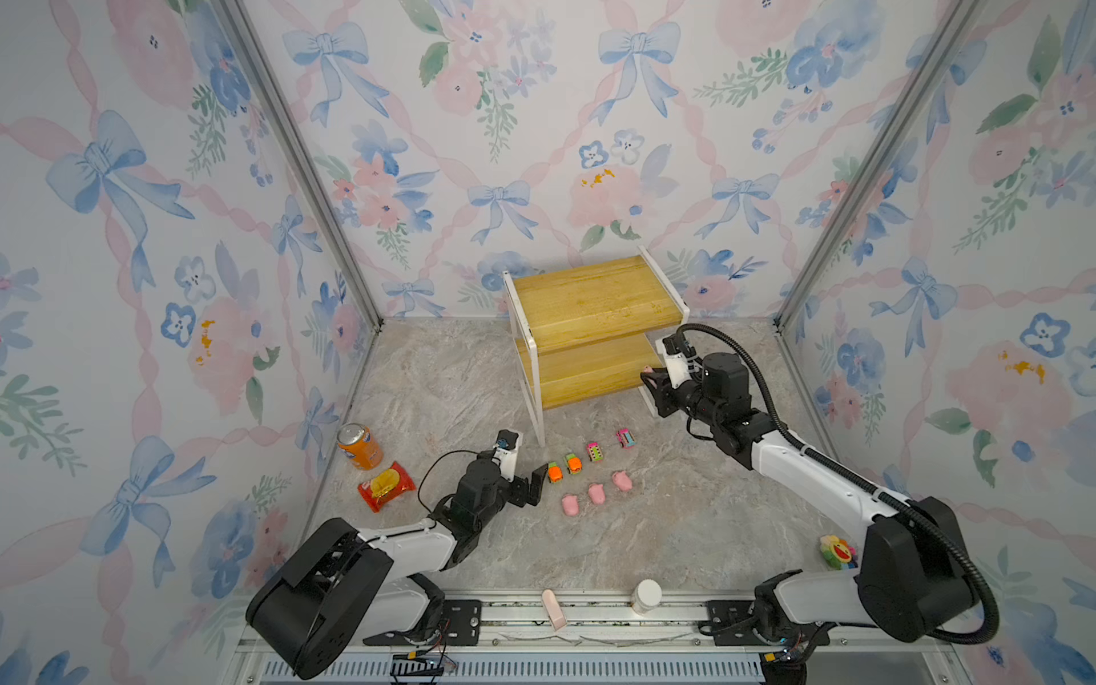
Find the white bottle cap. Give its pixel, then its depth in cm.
(648, 595), 71.6 cm
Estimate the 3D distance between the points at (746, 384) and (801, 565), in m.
0.439
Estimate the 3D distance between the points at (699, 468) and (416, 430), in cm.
65.5
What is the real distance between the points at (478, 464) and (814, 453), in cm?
48.8
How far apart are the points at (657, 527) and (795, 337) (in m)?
0.717
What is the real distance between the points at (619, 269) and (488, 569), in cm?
63.8
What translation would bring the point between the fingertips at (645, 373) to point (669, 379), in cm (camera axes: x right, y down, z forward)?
2.1, 0.9, -10.3
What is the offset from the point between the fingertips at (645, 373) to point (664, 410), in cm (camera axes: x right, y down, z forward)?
1.5, 6.4, -8.8
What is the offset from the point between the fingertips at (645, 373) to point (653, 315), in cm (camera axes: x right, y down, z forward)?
-0.2, -10.7, -7.6
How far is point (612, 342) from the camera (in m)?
0.752
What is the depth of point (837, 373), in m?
1.033
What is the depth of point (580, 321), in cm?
76.7
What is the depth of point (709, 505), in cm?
89.4
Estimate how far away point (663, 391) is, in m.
0.742
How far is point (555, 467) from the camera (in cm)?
91.5
